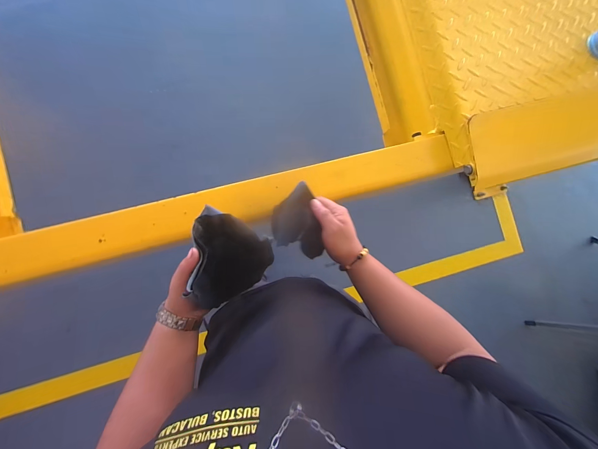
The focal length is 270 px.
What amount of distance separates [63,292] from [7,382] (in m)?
0.509

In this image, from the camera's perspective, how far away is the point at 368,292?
0.443 meters

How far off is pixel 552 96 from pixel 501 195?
1.283m

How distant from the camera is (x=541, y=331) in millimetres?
1517

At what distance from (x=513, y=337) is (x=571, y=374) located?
0.338 m

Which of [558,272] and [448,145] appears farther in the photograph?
[558,272]

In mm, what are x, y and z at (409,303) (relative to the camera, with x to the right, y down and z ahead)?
(176, 126, 424)

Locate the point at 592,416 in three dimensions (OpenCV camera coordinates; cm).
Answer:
(160.2, 104.7, 145.7)

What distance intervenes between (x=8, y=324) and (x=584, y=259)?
3.240 meters

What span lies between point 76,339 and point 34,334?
0.751 ft

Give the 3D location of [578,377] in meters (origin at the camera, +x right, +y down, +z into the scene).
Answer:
(1.547, 0.848, 1.478)

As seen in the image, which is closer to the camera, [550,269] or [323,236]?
[323,236]

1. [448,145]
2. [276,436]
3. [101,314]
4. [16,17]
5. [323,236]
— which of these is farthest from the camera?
[101,314]

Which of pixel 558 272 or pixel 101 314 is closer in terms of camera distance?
pixel 558 272

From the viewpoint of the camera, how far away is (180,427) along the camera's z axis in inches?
9.20

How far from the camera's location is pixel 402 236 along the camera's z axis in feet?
5.650

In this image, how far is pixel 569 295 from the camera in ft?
5.110

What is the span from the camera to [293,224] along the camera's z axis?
1.472ft

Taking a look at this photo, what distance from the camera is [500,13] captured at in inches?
21.52

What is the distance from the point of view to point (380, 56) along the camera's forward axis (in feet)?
2.225

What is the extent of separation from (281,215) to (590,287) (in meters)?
2.137

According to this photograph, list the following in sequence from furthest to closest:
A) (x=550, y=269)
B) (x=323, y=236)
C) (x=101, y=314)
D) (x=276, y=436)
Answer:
(x=101, y=314) > (x=550, y=269) > (x=323, y=236) > (x=276, y=436)

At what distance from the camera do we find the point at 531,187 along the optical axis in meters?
1.596
